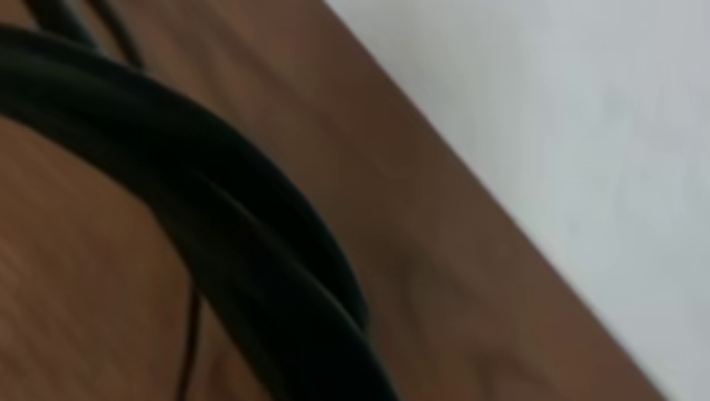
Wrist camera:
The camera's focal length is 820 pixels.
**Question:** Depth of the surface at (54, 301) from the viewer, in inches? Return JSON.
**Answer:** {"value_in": 17.2}

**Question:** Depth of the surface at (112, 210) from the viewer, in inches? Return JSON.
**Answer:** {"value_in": 18.5}

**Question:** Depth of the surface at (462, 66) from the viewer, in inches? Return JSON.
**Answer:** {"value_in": 21.4}

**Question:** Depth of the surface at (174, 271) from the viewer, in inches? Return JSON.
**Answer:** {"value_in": 18.6}

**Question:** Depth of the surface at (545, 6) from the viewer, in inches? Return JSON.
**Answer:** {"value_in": 18.7}

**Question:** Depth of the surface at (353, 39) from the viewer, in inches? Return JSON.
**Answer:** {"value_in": 23.3}

